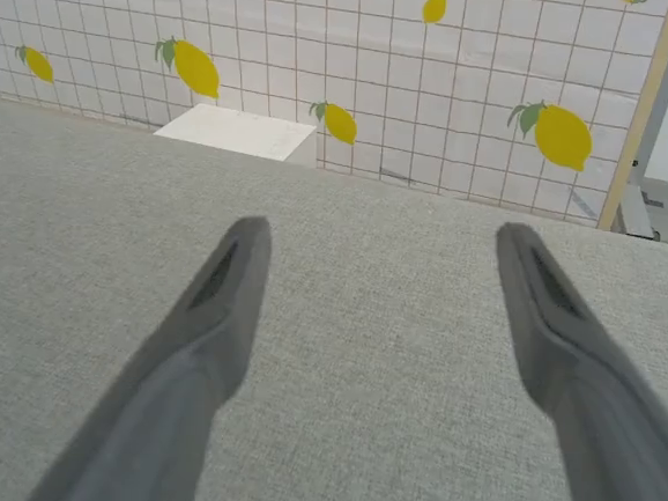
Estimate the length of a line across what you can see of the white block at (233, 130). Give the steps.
Physical size ≈ 22.4 cm
Endpoints: (175, 119), (316, 147)
Apparent size = √((316 − 175)² + (147 − 119)²) = 144 px
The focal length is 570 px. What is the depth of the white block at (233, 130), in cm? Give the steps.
Distance = focal length × physical size / apparent size = 570 × 22.4 / 144 = 88.7 cm
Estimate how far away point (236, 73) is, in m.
0.875
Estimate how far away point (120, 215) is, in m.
0.297
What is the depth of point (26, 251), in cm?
26.7
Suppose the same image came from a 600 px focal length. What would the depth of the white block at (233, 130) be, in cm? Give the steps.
Distance = focal length × physical size / apparent size = 600 × 22.4 / 144 = 93.3 cm
